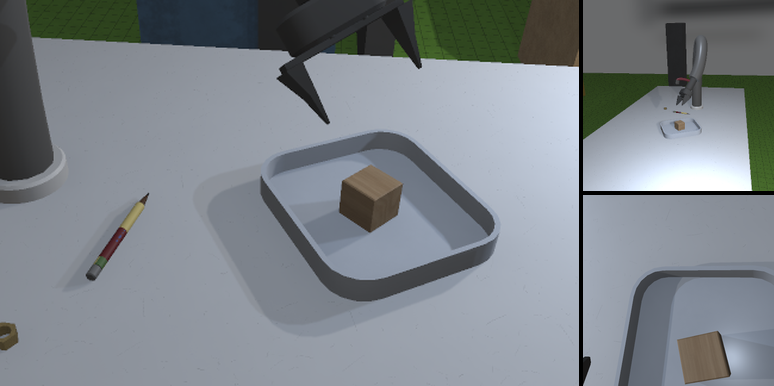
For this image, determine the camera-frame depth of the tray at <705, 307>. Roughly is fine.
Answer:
It's 0.25 m away.
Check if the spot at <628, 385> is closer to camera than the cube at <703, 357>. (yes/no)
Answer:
No
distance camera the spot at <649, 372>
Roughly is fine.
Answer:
The depth is 0.25 m.
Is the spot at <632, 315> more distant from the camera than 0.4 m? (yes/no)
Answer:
No
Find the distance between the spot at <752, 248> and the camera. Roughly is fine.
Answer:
Close to 0.26 m.
